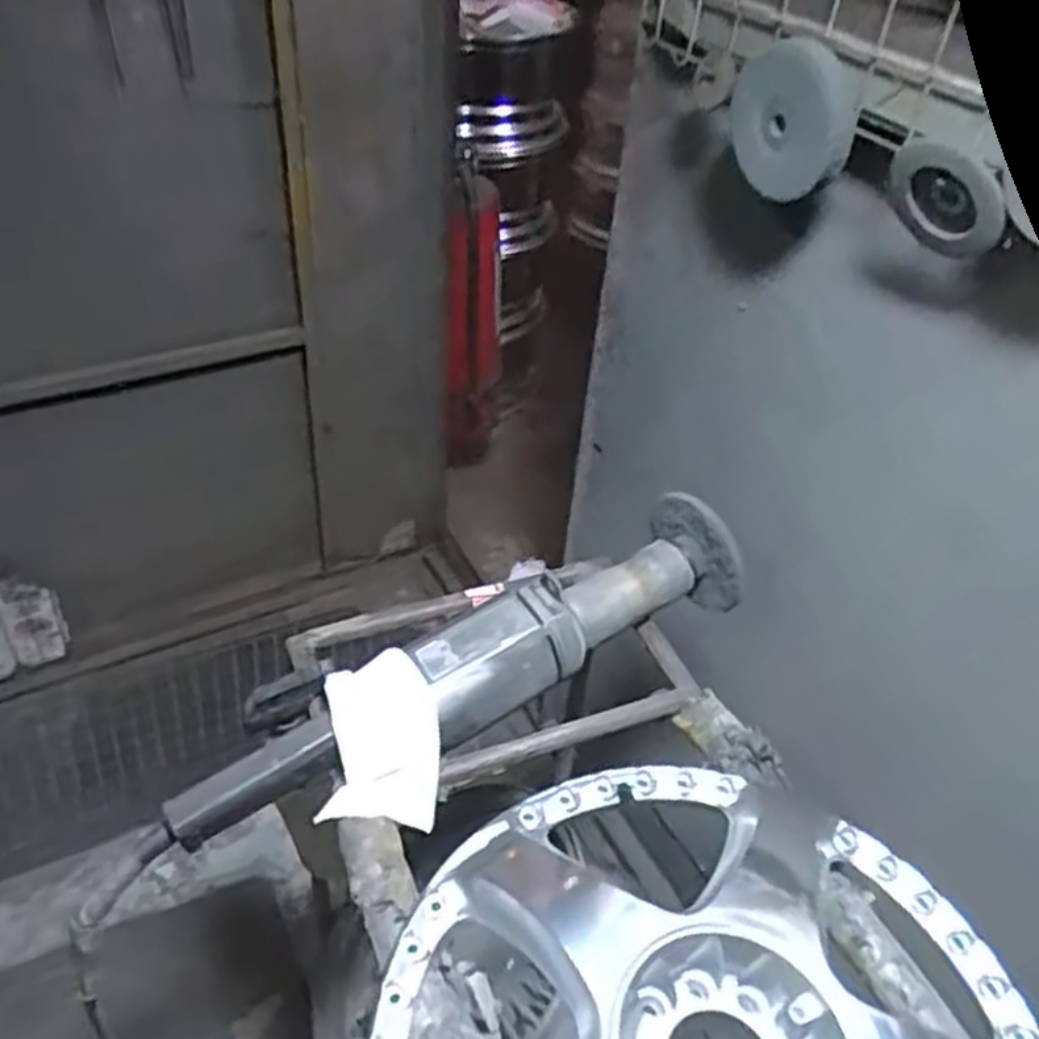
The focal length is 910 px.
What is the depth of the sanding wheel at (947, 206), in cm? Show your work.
Opposite edges: (946, 145), (947, 256)
Actual size ≈ 8.1 cm
Apparent size = √((947 − 946)² + (256 − 145)²) = 111 px
Depth = focal length × actual size ÷ apparent size = 910 × 8.1 ÷ 111 = 66.4 cm
